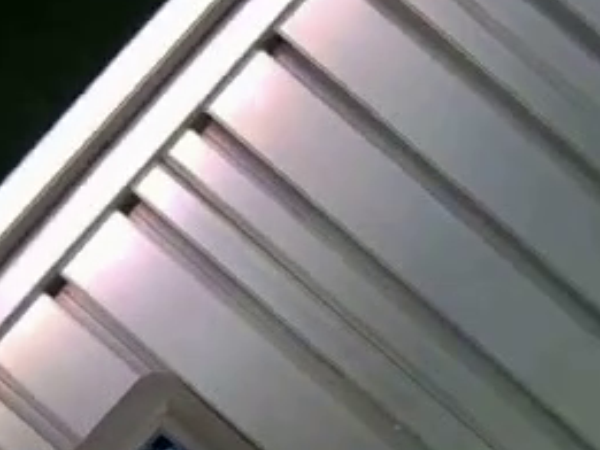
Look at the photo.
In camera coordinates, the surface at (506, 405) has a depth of 33.1 centimeters.
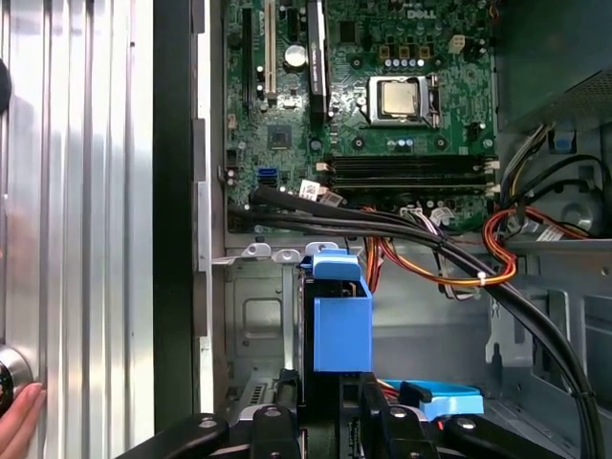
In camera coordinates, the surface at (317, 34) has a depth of 27.6 centimeters.
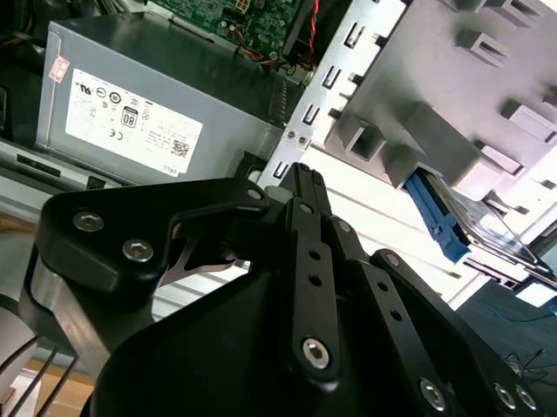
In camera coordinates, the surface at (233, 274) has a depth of 48.5 centimeters.
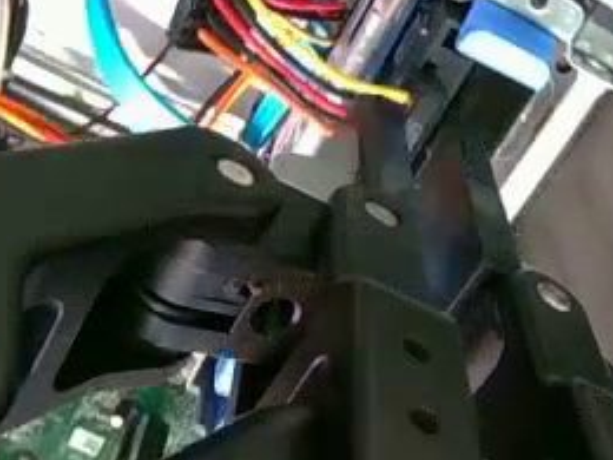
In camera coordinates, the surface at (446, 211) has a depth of 14.7 centimeters.
